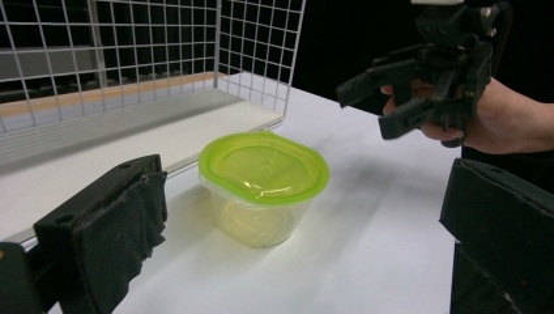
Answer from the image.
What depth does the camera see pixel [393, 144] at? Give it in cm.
Approximately 46.9 centimetres
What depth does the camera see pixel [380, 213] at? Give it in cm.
Approximately 30.3 centimetres
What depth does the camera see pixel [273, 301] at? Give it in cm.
Approximately 19.6 centimetres
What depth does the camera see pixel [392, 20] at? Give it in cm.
Approximately 66.5 centimetres
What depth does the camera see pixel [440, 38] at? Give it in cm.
Approximately 26.2 centimetres
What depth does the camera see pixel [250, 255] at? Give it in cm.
Approximately 22.7 centimetres
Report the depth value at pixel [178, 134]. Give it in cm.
Approximately 35.3 centimetres
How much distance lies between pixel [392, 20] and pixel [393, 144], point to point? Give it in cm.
Approximately 36.9 centimetres
